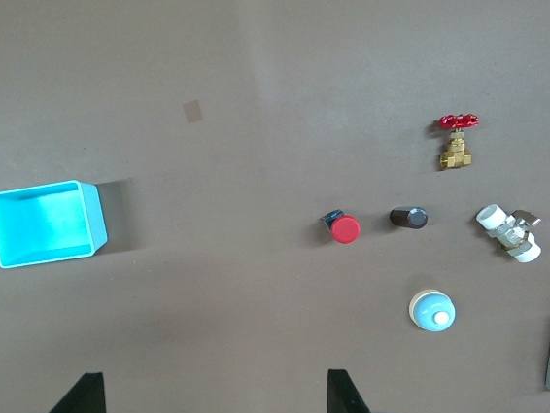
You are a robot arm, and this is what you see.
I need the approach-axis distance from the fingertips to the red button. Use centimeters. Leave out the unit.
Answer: 34.8
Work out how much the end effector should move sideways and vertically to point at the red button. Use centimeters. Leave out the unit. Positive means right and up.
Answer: (+15.0, +4.5)
